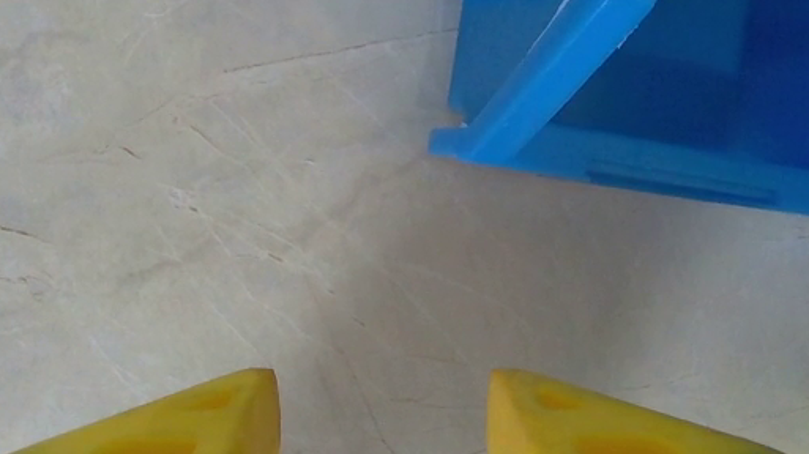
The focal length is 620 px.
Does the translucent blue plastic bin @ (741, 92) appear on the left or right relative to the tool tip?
right
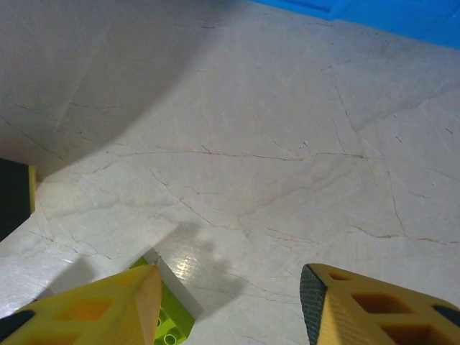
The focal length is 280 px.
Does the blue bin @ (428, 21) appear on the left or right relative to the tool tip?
right
